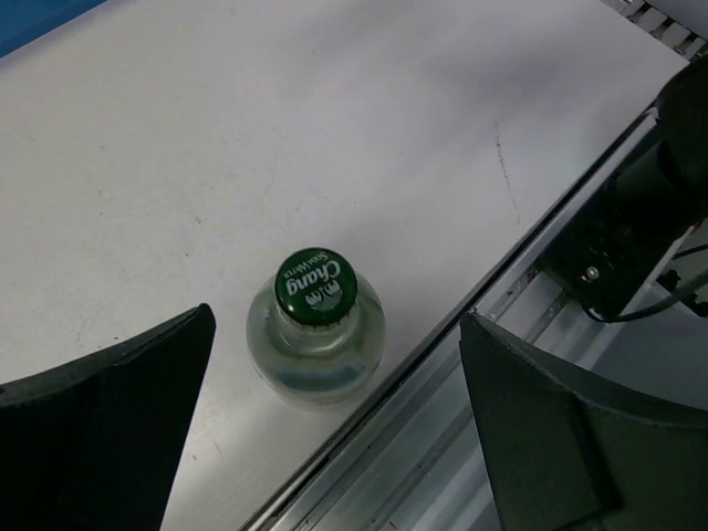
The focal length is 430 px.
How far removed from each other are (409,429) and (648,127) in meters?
0.352

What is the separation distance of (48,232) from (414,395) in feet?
0.943

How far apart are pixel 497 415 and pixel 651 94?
0.441 m

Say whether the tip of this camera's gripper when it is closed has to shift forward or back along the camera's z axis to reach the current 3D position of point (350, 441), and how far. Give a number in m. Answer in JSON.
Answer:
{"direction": "forward", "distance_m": 0.130}

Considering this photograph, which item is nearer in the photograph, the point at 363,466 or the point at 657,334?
the point at 363,466

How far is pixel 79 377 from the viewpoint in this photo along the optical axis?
3.34 inches

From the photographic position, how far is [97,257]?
30.9cm

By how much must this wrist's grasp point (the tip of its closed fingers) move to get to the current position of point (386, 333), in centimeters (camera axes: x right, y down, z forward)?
(3.0, 2.8, 15.7)

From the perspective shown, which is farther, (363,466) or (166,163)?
(166,163)

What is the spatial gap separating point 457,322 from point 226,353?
164 millimetres

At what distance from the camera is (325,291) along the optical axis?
143 mm

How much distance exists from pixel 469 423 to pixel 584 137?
10.78 inches

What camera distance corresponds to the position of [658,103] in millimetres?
271

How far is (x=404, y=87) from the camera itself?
388mm

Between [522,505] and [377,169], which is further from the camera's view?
[377,169]

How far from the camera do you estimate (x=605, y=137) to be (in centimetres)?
38.7

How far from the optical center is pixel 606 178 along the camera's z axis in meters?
0.357

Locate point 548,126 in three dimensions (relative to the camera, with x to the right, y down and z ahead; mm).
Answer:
(176, -127, 386)

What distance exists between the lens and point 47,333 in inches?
11.34

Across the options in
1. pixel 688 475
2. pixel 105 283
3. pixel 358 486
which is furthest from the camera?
pixel 105 283

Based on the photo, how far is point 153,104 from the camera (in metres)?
0.359

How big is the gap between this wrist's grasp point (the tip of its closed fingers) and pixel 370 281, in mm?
172

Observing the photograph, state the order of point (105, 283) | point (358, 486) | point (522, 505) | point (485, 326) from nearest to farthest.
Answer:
1. point (522, 505)
2. point (485, 326)
3. point (358, 486)
4. point (105, 283)

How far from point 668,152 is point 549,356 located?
0.894 ft

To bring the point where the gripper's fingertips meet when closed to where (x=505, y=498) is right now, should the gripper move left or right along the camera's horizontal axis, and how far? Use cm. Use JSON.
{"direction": "right", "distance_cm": 4.3}

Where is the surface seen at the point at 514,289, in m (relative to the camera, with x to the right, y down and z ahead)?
(0.123, 0.016, 0.328)

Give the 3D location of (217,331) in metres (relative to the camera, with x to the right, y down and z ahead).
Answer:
(-0.093, 0.043, 0.298)
